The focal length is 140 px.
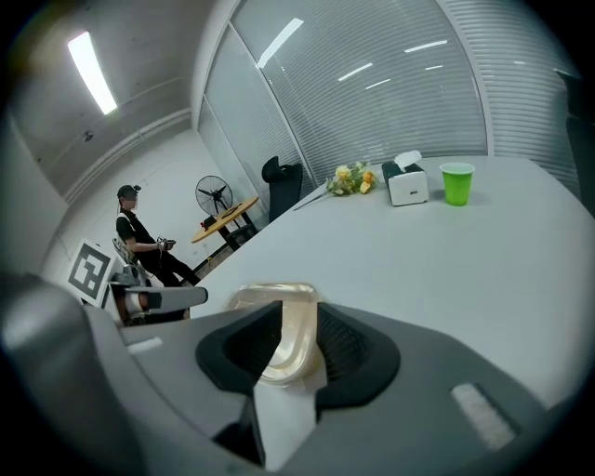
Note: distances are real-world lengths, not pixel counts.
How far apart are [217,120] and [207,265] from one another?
8.287 feet

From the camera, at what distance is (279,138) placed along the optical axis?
994 mm

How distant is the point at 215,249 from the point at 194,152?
1.97m

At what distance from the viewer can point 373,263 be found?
0.20 metres

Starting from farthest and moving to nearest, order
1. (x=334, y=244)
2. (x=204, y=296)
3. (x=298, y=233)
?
1. (x=298, y=233)
2. (x=334, y=244)
3. (x=204, y=296)

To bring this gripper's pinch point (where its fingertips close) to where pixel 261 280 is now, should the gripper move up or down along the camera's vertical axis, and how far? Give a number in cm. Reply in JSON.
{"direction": "down", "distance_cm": 4.5}

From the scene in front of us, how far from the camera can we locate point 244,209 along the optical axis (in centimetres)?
131.8

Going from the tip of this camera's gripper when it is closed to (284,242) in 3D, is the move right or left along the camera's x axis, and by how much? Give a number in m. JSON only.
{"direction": "left", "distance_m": 0.035}

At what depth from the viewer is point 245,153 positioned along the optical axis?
4.733ft

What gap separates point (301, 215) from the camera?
1.620 ft

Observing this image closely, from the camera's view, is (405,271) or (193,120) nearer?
(405,271)

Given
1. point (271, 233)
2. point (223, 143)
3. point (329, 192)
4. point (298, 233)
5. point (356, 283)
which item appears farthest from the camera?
point (223, 143)

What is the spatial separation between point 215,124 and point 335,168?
183.3cm

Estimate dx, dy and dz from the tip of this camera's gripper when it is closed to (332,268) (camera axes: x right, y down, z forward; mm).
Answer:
(64, 4, 129)

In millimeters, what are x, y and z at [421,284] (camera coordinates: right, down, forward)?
(154, 62, 139)

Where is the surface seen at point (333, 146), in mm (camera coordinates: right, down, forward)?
(210, -548, 774)

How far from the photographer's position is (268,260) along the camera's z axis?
0.34m

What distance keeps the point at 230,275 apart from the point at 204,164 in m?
2.88

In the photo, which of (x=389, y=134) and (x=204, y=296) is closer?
(x=204, y=296)

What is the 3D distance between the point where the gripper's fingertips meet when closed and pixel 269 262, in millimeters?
238

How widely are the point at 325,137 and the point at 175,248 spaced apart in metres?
3.07

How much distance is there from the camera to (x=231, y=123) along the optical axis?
123.2 centimetres

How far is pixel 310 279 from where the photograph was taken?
236mm

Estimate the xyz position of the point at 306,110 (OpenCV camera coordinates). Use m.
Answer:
(0.043, -0.779, 0.706)

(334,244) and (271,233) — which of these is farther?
(271,233)

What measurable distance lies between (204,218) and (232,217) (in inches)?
67.19

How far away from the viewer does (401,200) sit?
10.71 inches
